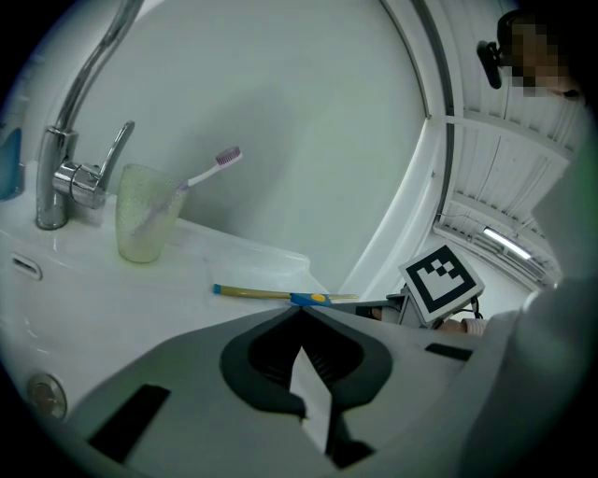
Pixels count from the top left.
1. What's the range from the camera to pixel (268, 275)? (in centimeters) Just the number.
31.7
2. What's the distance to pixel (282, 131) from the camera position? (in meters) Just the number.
0.325
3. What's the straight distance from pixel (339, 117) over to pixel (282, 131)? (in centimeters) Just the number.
24.6
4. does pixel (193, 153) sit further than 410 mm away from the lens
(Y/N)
N
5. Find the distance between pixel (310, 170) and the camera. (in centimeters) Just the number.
43.3
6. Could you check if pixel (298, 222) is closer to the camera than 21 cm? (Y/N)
N
